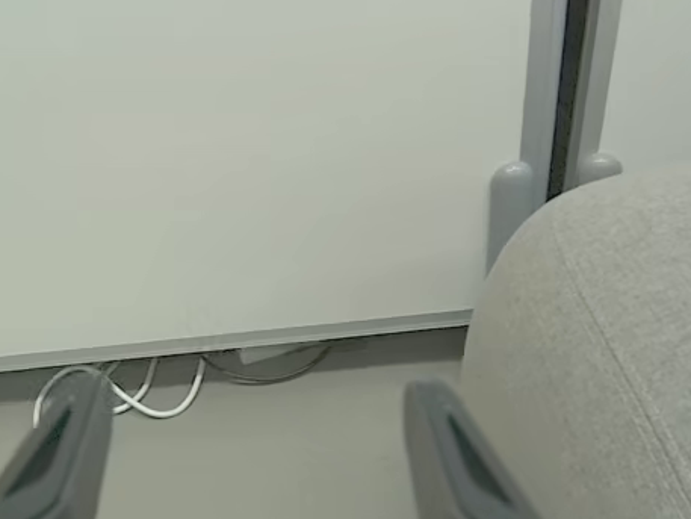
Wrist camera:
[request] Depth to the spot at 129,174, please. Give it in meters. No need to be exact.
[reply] 0.70 meters
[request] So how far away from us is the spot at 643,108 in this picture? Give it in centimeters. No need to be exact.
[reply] 72 centimeters
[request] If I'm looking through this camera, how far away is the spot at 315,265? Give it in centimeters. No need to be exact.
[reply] 77 centimeters
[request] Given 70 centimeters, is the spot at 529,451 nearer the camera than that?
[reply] yes
